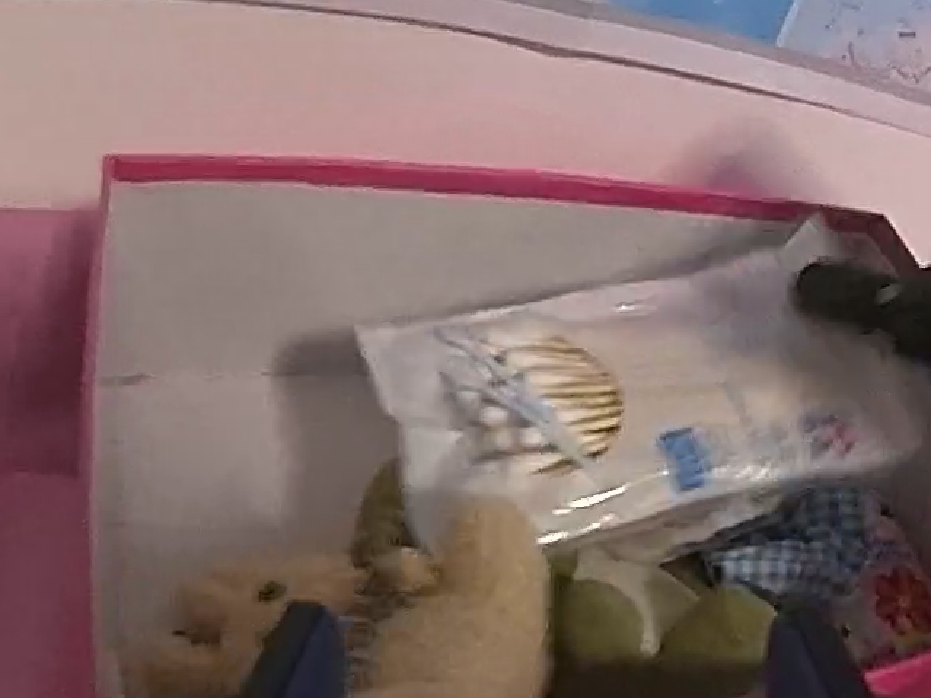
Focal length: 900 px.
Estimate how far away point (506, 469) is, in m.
0.238
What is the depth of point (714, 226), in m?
0.316
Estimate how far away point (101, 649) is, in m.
0.160
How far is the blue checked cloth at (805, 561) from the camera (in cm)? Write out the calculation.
Physical size ≈ 3.6 cm
Endpoints: (779, 509), (828, 604)
Size in the image = √((828 − 779)² + (604 − 509)²) = 107 px
Depth = focal length × physical size ÷ size in the image = 900 × 3.6 ÷ 107 = 30.3 cm
